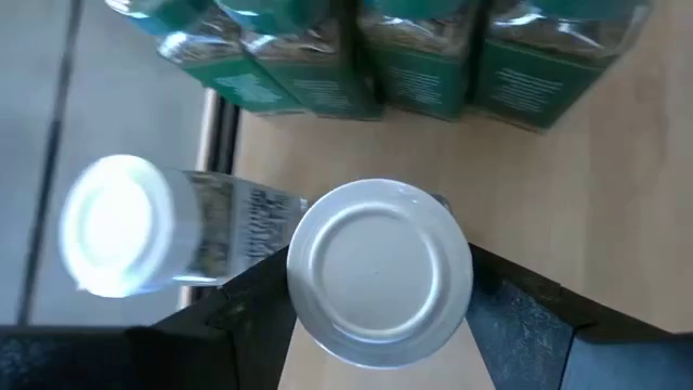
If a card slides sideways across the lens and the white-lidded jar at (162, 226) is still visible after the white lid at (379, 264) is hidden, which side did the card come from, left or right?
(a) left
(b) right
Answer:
(b) right
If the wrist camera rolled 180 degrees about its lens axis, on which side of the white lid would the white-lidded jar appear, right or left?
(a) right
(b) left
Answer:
(a) right
